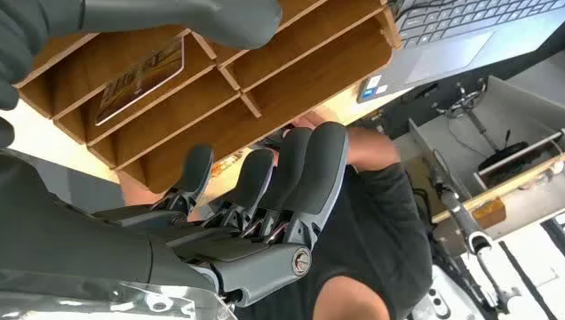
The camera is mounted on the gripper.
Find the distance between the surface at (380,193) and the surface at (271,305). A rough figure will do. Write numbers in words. three hundred sixty-nine millimetres
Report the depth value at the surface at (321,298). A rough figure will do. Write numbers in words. seven hundred seventy-five millimetres
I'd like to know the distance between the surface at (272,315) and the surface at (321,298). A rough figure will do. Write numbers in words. one hundred four millimetres
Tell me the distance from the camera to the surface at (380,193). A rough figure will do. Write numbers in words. nine hundred twenty-four millimetres
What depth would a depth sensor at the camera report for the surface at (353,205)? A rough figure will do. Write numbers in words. nine hundred twenty-seven millimetres
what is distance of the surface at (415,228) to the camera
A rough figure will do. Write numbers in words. nine hundred twenty-nine millimetres
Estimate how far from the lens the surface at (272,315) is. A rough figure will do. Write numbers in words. seven hundred forty-eight millimetres
